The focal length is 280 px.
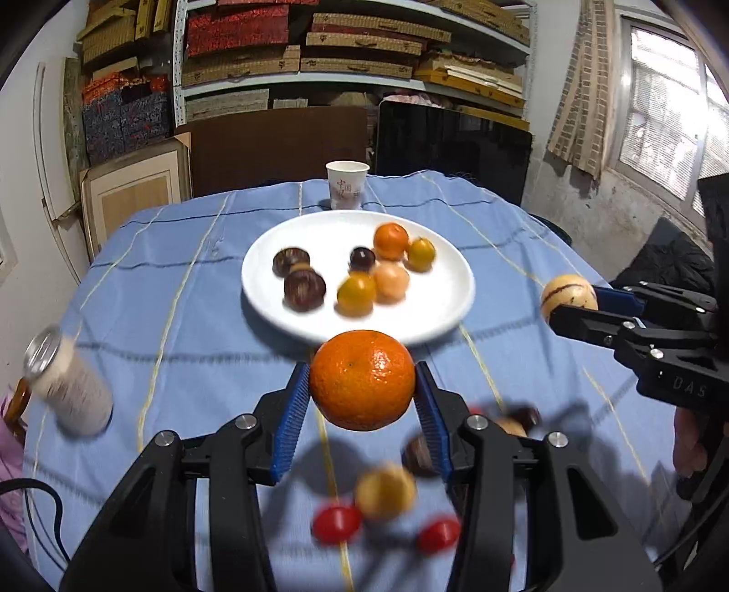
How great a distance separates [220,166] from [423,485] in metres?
1.320

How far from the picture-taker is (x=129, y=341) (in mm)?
225

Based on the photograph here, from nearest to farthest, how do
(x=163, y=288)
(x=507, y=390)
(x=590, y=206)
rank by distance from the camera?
(x=507, y=390), (x=163, y=288), (x=590, y=206)

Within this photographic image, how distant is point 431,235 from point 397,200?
0.667ft

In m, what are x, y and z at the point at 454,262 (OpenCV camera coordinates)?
(0.116, -0.047, 0.330)

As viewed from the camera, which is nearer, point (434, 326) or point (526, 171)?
point (434, 326)

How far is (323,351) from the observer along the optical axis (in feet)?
0.379

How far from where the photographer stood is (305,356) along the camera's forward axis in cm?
24.5

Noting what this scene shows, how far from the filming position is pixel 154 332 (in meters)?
0.241

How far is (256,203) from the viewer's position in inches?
19.25

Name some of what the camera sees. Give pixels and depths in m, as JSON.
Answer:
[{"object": "white plate", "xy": [449, 282], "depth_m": 0.318}, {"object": "worktop", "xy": [191, 319], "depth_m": 0.262}]

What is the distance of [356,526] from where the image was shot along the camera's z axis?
0.412ft

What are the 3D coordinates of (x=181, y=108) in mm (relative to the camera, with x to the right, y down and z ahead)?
(-804, -862, 840)

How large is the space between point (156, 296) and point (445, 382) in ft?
1.118

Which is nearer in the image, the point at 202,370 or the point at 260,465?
the point at 260,465

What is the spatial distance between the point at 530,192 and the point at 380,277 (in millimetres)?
1764

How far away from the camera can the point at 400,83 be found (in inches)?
41.29

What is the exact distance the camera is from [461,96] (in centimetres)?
113.2
